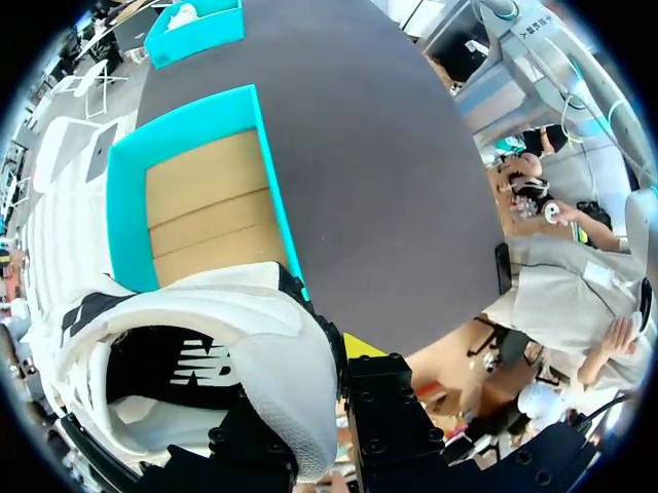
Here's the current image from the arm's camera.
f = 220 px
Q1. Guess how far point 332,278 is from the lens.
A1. around 424mm

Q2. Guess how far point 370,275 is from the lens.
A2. around 440mm

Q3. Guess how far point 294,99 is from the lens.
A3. around 418mm

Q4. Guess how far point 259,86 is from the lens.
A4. around 401mm

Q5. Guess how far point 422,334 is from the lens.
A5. around 464mm

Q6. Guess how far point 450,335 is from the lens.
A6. around 1372mm

